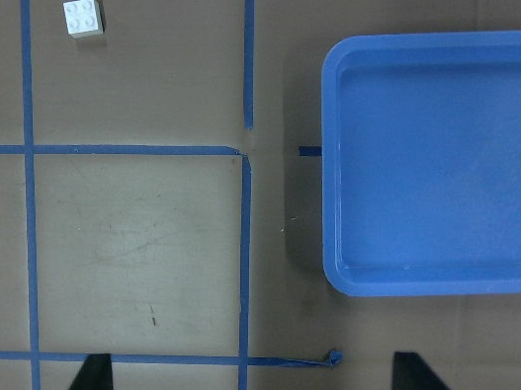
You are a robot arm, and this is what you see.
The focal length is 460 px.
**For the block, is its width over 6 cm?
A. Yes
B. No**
B. No

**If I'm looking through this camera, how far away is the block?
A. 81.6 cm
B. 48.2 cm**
B. 48.2 cm

